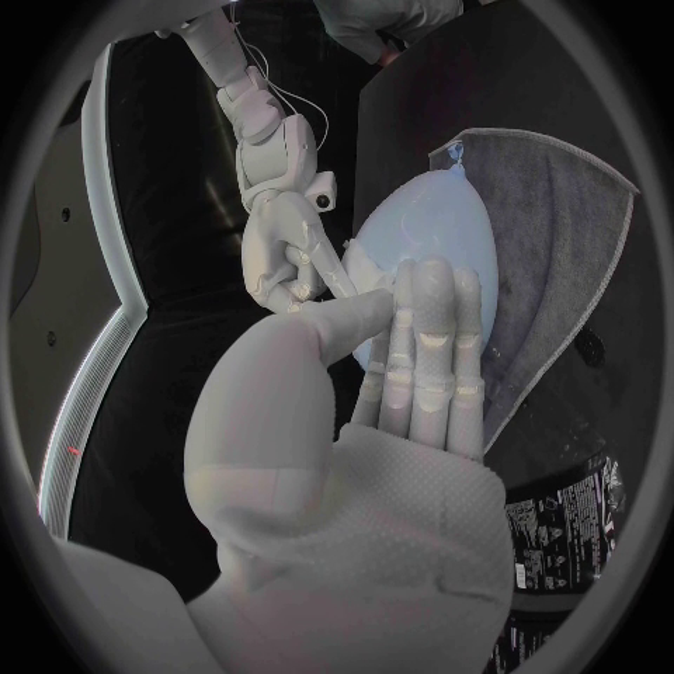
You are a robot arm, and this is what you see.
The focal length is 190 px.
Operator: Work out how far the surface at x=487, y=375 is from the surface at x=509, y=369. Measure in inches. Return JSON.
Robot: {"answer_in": 1.2}
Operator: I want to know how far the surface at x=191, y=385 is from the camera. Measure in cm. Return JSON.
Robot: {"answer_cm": 76.3}
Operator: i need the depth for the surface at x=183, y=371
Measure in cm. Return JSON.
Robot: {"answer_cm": 80.9}
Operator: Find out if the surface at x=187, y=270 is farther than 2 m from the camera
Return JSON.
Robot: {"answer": false}
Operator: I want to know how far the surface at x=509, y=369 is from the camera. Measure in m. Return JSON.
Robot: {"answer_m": 0.156}
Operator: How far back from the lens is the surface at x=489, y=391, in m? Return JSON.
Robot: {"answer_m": 0.182}
